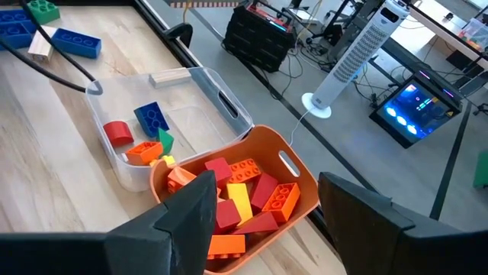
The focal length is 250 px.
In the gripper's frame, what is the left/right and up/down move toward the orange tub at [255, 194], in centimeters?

0.2 right / 14.9 down

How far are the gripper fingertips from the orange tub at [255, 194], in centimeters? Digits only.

26.4

